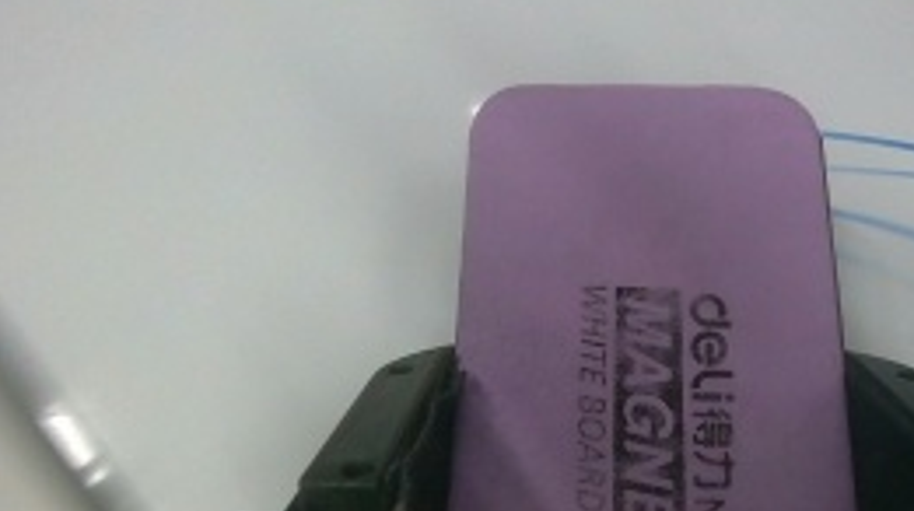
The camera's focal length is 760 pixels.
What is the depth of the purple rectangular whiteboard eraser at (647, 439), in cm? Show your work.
Actual size ≈ 4.4 cm
Edges: (457, 439), (845, 439)
Size in the image = 845 - 457 = 388 px
Depth = focal length × actual size / size in the image = 760 × 4.4 / 388 = 8.6 cm
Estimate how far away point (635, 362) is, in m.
0.088
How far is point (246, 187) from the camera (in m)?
0.139
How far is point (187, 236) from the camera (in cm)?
13.7
